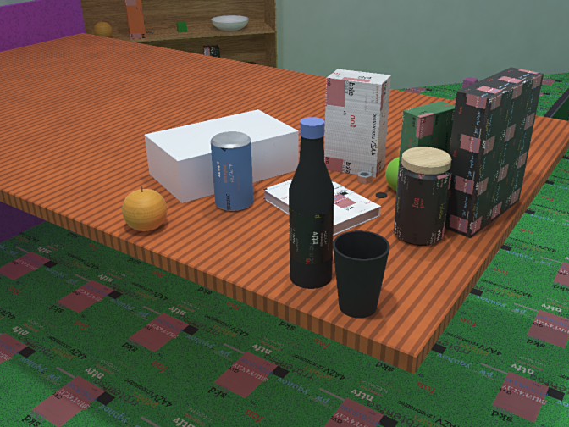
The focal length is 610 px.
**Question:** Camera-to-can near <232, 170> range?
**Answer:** about 994 mm

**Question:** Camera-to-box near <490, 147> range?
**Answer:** about 889 mm

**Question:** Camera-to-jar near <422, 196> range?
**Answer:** about 884 mm

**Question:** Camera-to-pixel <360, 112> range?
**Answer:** about 1096 mm

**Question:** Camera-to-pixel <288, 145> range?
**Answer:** about 1141 mm

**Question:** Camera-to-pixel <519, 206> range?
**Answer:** about 1039 mm

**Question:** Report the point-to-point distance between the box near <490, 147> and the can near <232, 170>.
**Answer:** about 402 mm

